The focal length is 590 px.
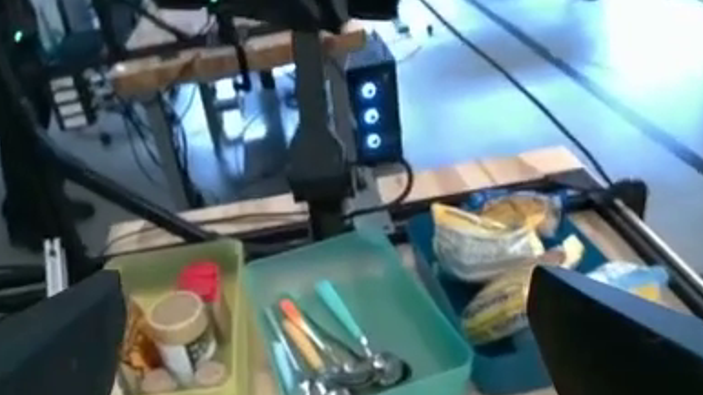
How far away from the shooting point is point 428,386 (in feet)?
1.844

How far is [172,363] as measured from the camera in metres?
0.593

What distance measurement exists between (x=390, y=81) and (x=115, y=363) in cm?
250.8

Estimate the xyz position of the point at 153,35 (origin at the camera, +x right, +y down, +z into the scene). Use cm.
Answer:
(-64.7, -53.0, 188.5)

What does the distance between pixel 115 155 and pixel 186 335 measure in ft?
9.345

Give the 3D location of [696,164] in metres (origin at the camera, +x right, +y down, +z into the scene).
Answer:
(1.375, -0.132, 2.548)

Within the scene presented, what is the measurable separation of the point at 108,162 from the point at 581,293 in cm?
328.7

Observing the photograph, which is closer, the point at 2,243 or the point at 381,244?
the point at 381,244

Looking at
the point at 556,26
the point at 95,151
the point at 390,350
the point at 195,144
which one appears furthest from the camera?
the point at 556,26

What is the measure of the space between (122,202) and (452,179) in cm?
51.4

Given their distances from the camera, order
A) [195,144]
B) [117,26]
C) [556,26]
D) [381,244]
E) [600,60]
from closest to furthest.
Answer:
[381,244]
[117,26]
[195,144]
[600,60]
[556,26]

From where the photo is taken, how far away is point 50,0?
2177mm

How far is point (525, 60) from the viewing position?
371.3 cm

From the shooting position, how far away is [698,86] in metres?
3.135

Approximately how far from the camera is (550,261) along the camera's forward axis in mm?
626

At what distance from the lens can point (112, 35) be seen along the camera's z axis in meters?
1.804

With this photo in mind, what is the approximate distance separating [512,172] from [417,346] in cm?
40.2

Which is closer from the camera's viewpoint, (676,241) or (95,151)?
(676,241)

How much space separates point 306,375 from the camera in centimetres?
64.5

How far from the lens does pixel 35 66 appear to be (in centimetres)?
172.3

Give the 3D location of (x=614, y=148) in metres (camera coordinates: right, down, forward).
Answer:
(1.134, -0.215, 2.729)

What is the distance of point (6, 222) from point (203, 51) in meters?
1.561

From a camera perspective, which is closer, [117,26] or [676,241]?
[117,26]
